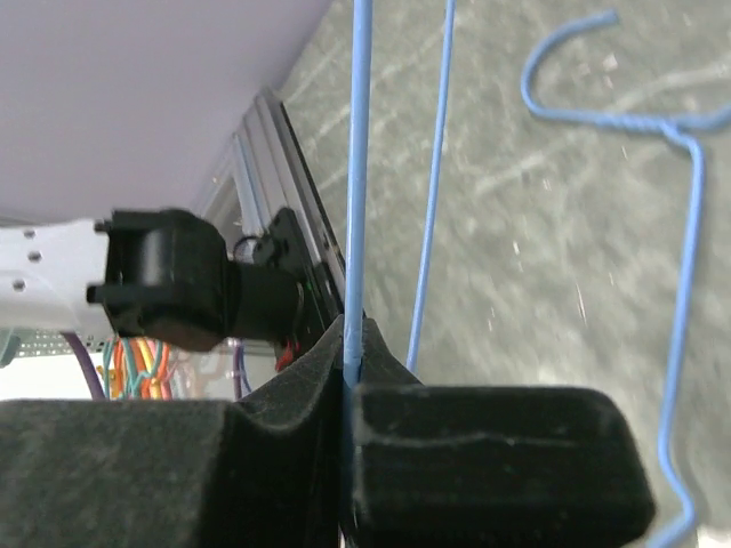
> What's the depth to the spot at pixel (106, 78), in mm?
Roughly 468 mm.
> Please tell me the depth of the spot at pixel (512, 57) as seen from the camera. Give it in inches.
Roughly 10.6 in.
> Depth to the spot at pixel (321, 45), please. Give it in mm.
Roughly 455 mm.
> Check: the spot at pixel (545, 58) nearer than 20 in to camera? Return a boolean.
True
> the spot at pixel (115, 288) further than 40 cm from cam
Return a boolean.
False
